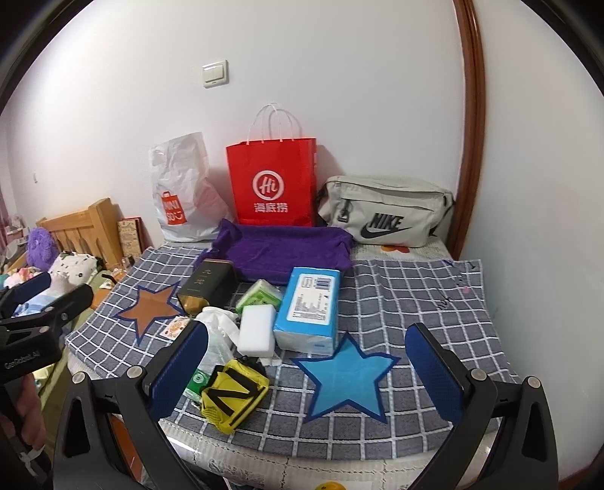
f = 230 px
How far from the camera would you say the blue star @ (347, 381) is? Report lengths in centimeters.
Roughly 30.1 cm from the viewpoint.
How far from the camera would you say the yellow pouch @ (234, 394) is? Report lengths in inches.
That's 10.4 in.
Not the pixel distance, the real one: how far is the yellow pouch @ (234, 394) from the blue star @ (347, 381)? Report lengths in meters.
~0.162 m
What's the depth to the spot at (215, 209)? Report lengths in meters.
I'd estimate 0.628 m.
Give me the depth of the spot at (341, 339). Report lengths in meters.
It's roughly 0.372 m from the lens.
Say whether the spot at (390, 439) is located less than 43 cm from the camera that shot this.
Yes
